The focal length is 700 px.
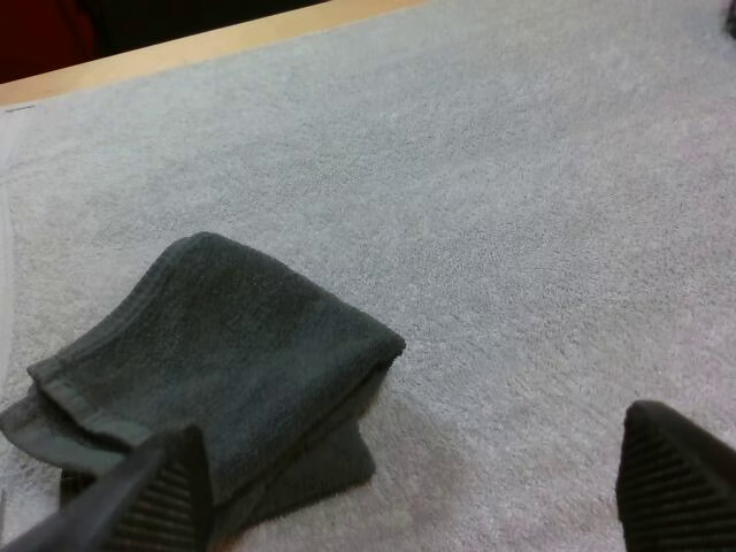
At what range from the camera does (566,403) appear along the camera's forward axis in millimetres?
352

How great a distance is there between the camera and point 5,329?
44.0 cm

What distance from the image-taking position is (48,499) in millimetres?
355

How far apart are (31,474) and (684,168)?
42.3cm

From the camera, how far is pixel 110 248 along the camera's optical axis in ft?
1.568

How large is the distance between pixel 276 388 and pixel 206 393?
0.120 feet

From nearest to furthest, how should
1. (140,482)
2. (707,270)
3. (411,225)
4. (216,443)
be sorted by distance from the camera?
(140,482) < (216,443) < (707,270) < (411,225)

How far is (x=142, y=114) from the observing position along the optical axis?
0.580m

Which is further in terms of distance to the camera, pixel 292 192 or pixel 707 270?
pixel 292 192

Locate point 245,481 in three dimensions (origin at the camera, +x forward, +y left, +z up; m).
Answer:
(0.290, 0.057, -0.079)

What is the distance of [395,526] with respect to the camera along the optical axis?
1.057 feet

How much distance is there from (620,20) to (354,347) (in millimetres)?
402

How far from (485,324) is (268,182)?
20.3 cm

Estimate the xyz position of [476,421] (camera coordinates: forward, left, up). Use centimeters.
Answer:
(35.2, -4.7, -6.7)

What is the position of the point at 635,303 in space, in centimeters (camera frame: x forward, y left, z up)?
(38.7, -13.9, -0.8)

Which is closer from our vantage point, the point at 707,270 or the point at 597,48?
the point at 707,270

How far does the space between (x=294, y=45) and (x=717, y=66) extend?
342mm

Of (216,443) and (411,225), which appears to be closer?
(216,443)

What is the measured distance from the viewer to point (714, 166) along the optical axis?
0.449 m

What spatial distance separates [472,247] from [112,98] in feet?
1.180

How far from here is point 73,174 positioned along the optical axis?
21.21 inches

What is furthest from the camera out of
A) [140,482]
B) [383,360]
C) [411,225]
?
[411,225]

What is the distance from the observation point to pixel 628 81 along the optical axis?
0.522 meters
